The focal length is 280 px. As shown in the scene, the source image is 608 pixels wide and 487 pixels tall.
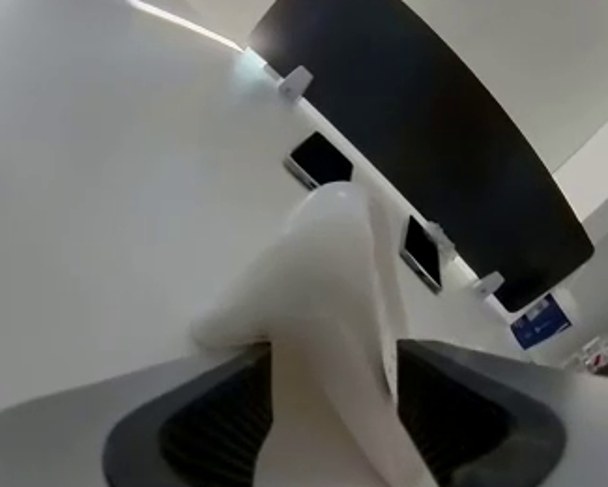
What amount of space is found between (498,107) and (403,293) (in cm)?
37.1

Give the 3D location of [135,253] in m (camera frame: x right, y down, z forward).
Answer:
(-0.074, 0.006, 0.118)

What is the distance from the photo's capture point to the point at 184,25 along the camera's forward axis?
348 millimetres

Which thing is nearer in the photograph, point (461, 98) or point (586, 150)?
point (461, 98)

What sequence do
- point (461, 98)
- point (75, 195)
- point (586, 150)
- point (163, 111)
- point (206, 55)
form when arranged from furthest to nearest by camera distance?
point (586, 150), point (461, 98), point (206, 55), point (163, 111), point (75, 195)

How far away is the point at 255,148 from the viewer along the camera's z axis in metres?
0.253

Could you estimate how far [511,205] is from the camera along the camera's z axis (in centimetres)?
44.2

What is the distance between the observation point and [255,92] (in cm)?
35.7

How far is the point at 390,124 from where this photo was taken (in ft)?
1.457

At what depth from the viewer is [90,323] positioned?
3.54 inches

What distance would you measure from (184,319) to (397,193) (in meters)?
0.475

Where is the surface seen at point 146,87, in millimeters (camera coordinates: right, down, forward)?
(-129, -121, 194)

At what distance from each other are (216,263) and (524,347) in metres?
0.621

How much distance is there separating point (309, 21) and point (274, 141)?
11.33 inches

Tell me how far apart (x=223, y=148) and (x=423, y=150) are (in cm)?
36.8

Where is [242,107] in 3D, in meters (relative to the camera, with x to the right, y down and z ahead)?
(-0.071, -0.149, 0.292)

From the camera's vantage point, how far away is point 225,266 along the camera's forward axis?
0.149m

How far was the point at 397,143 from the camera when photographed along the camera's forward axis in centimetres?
45.5

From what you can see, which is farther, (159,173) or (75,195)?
(159,173)

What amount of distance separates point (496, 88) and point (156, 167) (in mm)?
791

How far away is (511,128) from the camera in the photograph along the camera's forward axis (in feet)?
1.259

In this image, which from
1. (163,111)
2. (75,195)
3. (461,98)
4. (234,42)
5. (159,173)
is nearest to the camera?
(75,195)

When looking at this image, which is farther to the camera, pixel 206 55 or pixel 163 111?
pixel 206 55
